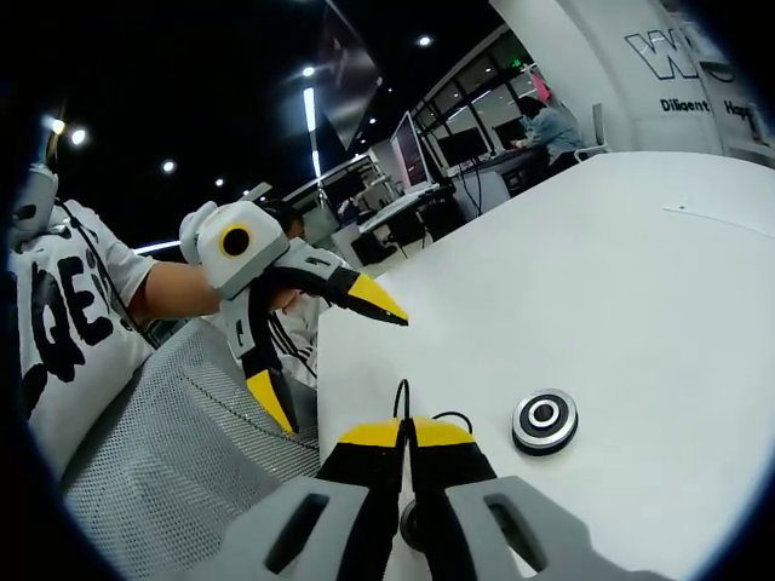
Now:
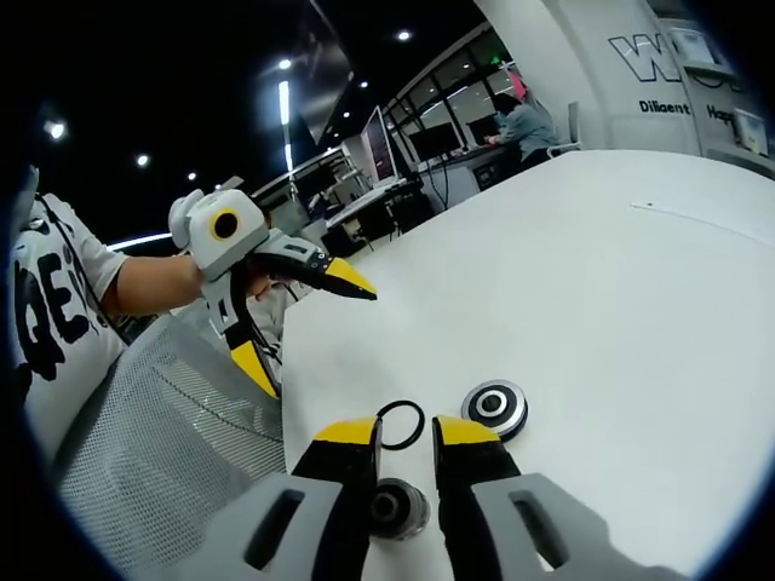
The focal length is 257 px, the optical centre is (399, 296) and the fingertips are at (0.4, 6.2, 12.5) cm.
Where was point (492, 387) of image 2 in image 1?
[544, 397]
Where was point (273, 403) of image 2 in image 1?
[302, 411]
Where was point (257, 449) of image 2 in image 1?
[286, 455]
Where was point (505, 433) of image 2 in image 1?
[555, 444]
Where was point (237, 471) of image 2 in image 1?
[267, 476]
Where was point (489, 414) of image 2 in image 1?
[541, 424]
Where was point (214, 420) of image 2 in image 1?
[243, 424]
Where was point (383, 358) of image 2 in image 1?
[421, 369]
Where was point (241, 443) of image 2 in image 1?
[270, 448]
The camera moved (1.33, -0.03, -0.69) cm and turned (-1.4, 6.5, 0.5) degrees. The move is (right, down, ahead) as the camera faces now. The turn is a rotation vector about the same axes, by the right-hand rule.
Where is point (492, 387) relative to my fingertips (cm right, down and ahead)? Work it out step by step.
Same point in image 1: (544, 397)
Lens distortion: too large to triangulate
Depth by eye ≈ 15.0 cm
Right of the camera ≈ 6.0 cm
Down from the camera ≈ 5.9 cm
From the fingertips = (right, down, depth) − fingertips = (6.0, 5.9, 15.0) − (0.4, 6.2, 12.5) = (5.6, -0.3, 2.5) cm
Between the fingers? no
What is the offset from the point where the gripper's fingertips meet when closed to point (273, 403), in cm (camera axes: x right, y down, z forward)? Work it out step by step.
Same point in image 1: (302, 411)
Lens distortion: too large to triangulate
Depth by eye ≈ 27.3 cm
Right of the camera ≈ -15.8 cm
Down from the camera ≈ 13.4 cm
From the fingertips = (right, down, depth) − fingertips = (-15.8, 13.4, 27.3) − (0.4, 6.2, 12.5) = (-16.2, 7.2, 14.8) cm
Between the fingers? no
